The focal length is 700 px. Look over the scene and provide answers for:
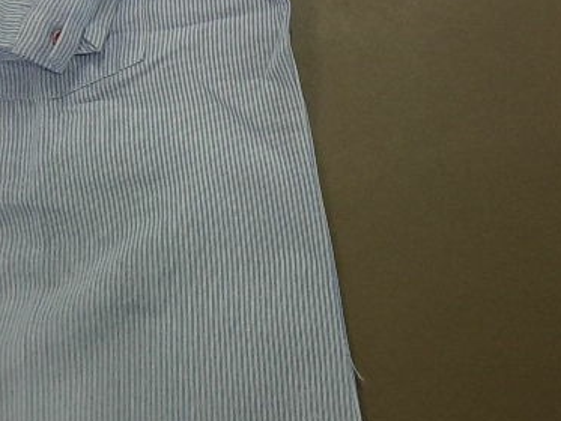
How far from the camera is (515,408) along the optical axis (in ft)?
1.027

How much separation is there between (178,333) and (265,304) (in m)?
0.044

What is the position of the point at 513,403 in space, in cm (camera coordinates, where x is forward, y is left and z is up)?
(31.4, -10.3, -8.5)

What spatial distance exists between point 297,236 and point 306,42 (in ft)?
0.365

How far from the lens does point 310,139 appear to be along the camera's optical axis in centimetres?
36.1

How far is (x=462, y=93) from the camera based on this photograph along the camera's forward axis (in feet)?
1.188

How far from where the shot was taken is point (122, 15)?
0.394m

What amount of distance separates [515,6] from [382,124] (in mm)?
99

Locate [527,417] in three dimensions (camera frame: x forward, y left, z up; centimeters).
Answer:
(31.1, -10.8, -9.0)

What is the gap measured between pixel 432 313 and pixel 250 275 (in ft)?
0.288

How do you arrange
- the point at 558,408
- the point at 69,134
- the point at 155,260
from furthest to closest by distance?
the point at 69,134 > the point at 155,260 > the point at 558,408

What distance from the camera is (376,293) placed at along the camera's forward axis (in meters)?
0.334

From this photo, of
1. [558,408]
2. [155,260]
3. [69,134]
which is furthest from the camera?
[69,134]

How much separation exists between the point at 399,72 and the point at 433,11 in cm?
4.2

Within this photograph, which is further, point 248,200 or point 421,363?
point 248,200

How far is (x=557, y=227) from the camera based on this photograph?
33.6 centimetres

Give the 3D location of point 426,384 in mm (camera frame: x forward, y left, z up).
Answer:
(319, -66, -78)

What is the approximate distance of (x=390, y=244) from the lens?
34.1cm

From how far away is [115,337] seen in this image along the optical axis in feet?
1.100

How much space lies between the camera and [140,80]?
1.241ft

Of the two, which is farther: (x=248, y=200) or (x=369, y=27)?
(x=369, y=27)

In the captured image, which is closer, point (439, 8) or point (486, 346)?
point (486, 346)

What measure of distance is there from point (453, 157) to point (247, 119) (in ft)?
0.353
